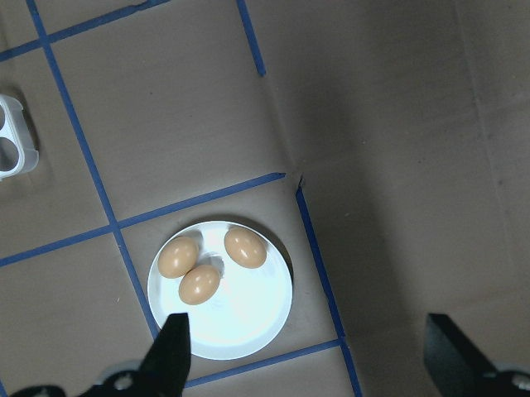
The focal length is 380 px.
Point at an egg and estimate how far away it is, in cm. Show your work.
Pixel: (243, 244)
Edge pixels: (226, 233), (264, 261)
Apparent span = √((264 - 226)² + (261 - 233)²) = 47 px
Real span ≈ 5.7 cm
Depth = focal length · real span / apparent span = 380 · 5.7 / 47 = 46.1 cm
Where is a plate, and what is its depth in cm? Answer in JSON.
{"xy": [236, 322], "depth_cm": 50.5}
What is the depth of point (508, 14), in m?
0.44
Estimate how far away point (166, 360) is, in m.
0.12
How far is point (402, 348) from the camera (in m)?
0.51
